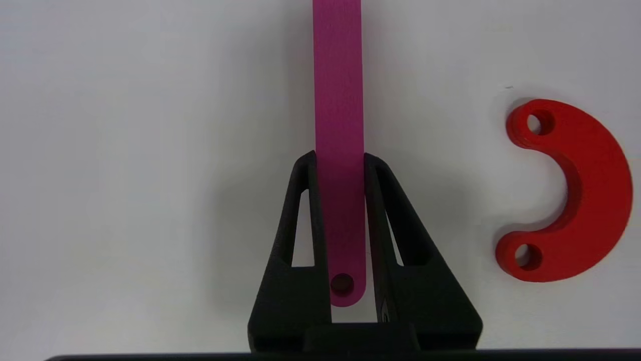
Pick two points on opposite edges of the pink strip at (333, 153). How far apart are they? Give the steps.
True size ≈ 1.7 cm
Opposite edges: (315, 153), (363, 153)
Apparent size = 363 − 315 = 48 px
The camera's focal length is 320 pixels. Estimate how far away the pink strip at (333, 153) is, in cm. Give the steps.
Distance from the camera = focal length × true size / apparent size = 320 × 1.7 / 48 = 11.3 cm
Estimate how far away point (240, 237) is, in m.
0.132
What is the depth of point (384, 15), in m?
0.136
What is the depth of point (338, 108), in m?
0.109
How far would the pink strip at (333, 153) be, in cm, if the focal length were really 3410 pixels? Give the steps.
Distance from the camera = focal length × true size / apparent size = 3410 × 1.7 / 48 = 120.8 cm
